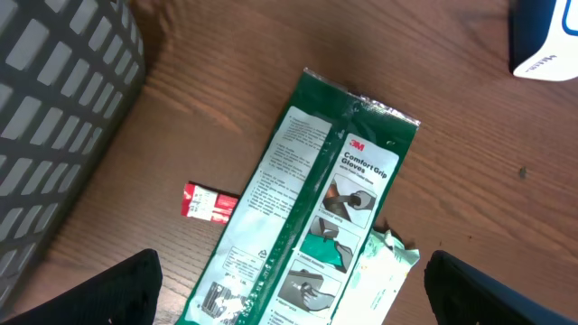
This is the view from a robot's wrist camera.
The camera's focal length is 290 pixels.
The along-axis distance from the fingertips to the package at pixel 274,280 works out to 13.3cm.
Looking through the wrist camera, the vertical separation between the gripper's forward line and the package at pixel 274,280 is 15.3cm down.
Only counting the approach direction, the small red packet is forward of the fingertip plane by 18.8cm.
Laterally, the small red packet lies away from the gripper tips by 8.6cm to the left.
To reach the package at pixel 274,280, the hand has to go left.
